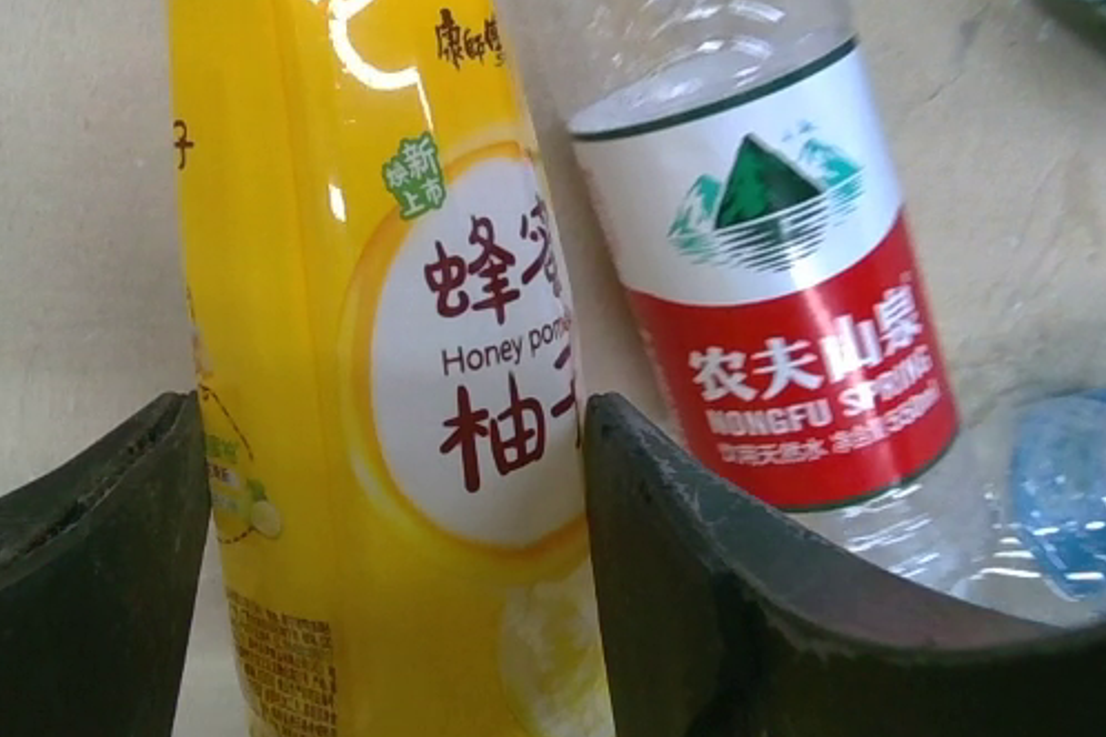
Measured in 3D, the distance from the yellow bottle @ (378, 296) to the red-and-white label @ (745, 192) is 0.09 meters.
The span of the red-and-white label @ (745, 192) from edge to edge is 0.06 meters.
